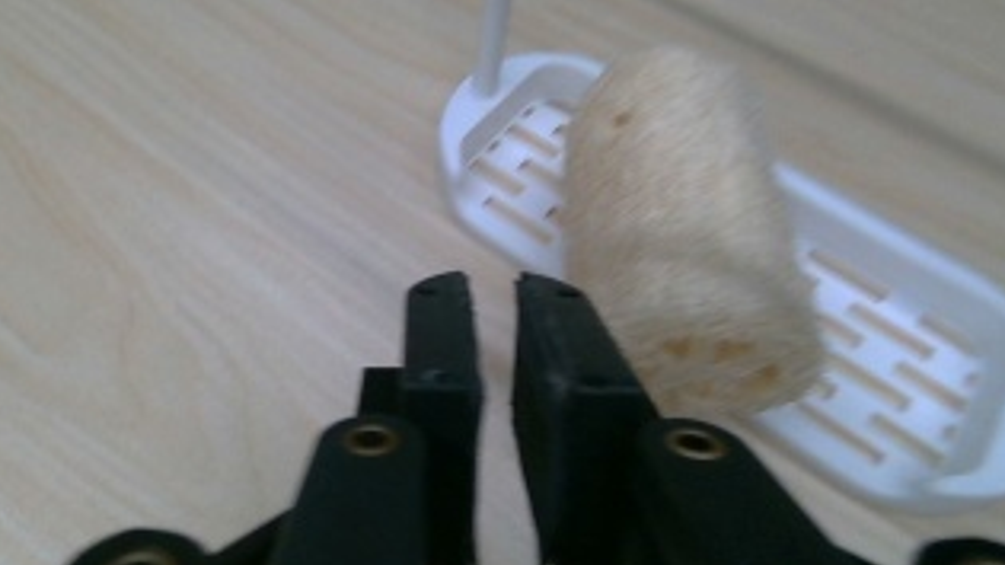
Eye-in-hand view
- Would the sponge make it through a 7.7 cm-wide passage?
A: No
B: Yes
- B
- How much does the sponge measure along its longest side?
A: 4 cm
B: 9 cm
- B
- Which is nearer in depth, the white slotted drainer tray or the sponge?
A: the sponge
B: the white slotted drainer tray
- A
